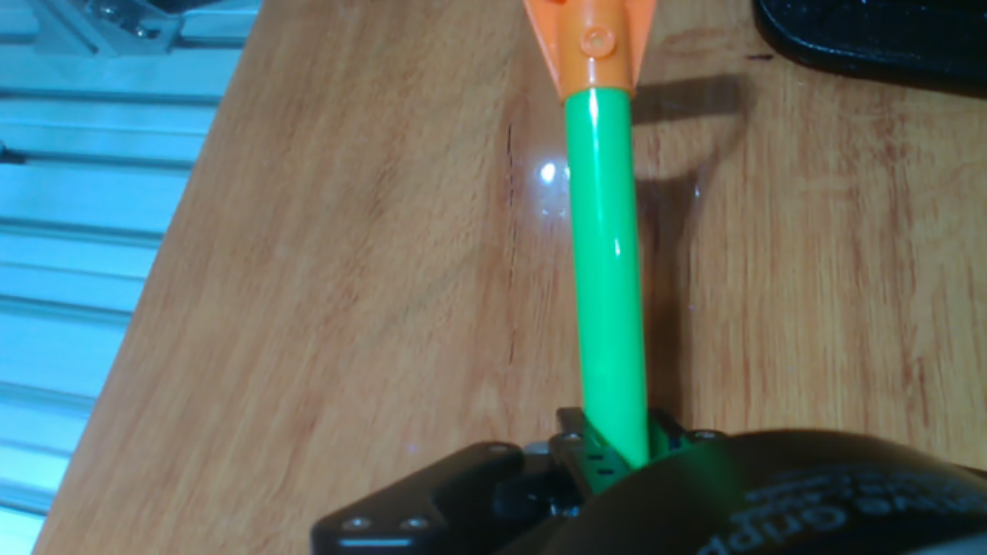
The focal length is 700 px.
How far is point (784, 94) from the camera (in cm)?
33.9
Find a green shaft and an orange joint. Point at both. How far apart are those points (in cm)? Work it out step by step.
Green shaft: pixel (597, 107), depth ≈ 17.1 cm
Orange joint: pixel (591, 31), depth ≈ 17.2 cm
Gap in the image plane ≈ 1.9 cm
Depth gap = 17.2 - 17.1 = 0.1 cm
Straight-line distance = sqrt(gap in the image plane^2 + depth gap^2) = sqrt(1.9^2 + 0.1^2) = 1.9 cm
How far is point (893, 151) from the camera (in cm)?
31.6
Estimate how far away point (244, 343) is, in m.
0.33
